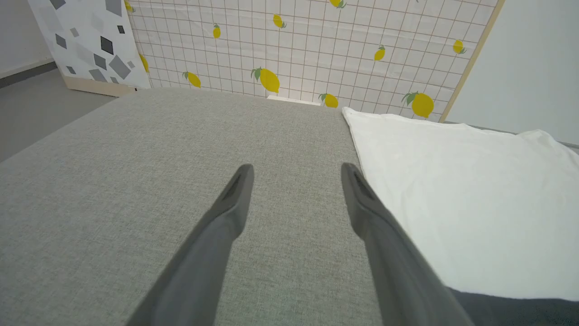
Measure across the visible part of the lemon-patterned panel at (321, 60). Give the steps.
Physical size ≈ 117.6 cm
Opposite edges: (147, 60), (470, 60)
Size in pixels = 470 - 147 = 323 px
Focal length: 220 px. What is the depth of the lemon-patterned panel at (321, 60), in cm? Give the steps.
Distance from the camera = focal length × physical size / size in pixels = 220 × 117.6 / 323 = 80.1 cm
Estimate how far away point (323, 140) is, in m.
0.288
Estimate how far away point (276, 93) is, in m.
0.879
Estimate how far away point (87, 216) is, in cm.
18.7
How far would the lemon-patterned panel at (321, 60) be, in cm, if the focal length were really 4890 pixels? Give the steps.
Distance from the camera = focal length × physical size / size in pixels = 4890 × 117.6 / 323 = 1780.4 cm
